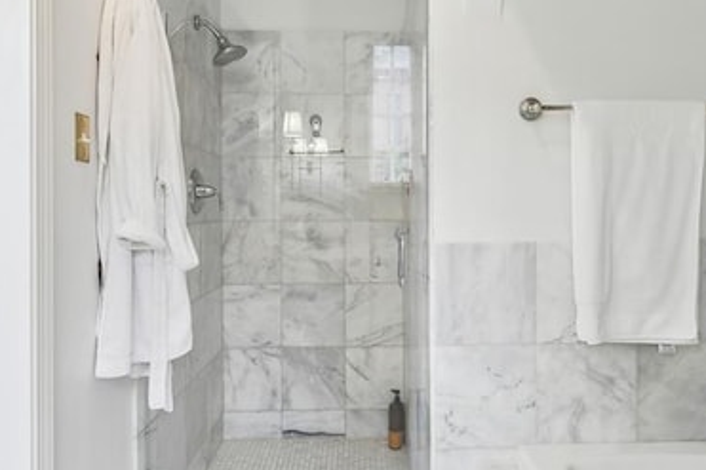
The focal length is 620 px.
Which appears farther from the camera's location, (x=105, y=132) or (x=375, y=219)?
(x=375, y=219)

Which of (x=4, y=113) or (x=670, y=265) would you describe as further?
(x=670, y=265)

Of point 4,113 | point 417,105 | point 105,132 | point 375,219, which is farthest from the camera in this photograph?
point 375,219

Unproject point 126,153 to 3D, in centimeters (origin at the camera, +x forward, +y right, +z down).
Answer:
(174, -61, -23)

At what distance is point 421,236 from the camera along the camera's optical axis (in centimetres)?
217

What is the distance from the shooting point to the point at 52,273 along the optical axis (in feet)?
4.88

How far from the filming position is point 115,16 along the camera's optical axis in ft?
5.77

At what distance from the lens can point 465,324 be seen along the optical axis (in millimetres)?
1919

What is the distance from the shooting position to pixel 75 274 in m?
1.64

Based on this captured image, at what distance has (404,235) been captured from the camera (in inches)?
105

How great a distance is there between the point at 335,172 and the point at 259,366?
99 centimetres

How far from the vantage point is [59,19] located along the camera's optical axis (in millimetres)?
1500

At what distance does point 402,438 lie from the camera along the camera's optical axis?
9.24 feet

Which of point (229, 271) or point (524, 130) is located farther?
point (229, 271)

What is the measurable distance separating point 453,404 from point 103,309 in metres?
1.05

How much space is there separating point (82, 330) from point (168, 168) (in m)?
0.48

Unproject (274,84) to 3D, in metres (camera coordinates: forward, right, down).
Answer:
(2.69, -0.33, -0.65)

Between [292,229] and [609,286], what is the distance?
1.46 meters

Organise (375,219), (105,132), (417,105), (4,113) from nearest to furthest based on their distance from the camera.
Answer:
(4,113) → (105,132) → (417,105) → (375,219)

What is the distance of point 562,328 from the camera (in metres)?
1.92

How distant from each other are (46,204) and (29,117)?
20 cm

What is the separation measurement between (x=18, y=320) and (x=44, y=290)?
3.2 inches

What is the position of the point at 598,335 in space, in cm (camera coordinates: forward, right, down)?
(184, 74, 30)
